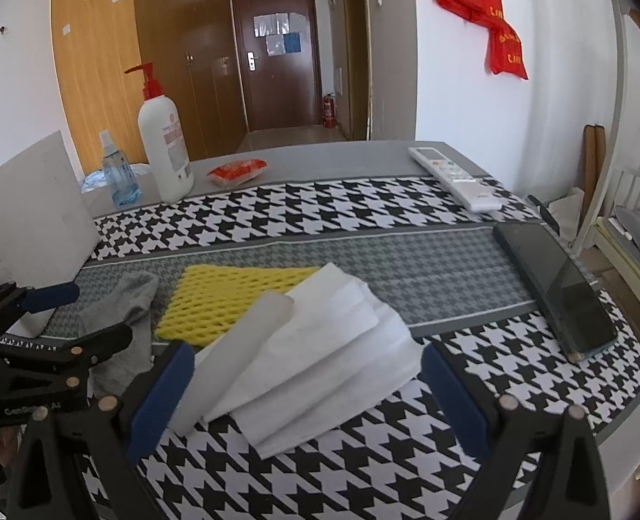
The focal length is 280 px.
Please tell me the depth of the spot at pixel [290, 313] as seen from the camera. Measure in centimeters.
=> 16.6 cm
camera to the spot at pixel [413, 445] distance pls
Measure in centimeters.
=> 11.9 cm
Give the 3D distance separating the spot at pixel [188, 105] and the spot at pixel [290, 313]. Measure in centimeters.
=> 191.7 cm
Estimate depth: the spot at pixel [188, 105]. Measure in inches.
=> 59.9 in
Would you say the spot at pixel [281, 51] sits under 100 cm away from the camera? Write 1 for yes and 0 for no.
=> 0
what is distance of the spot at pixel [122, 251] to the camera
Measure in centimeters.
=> 26.6 cm
